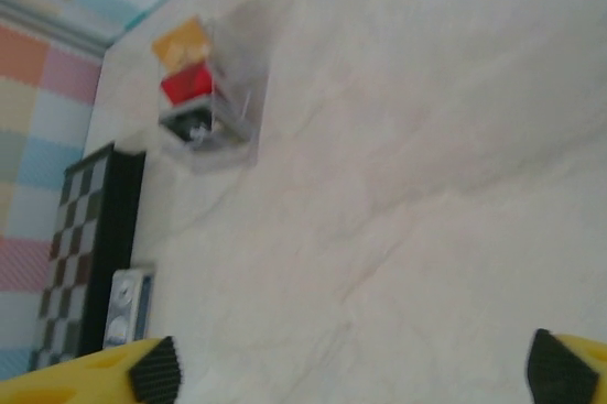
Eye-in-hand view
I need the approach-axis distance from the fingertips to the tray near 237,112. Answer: 12.9 inches
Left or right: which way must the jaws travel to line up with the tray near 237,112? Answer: left
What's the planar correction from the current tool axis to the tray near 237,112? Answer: left by 4.2 inches, down by 1.4 inches
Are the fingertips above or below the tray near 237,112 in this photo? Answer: below
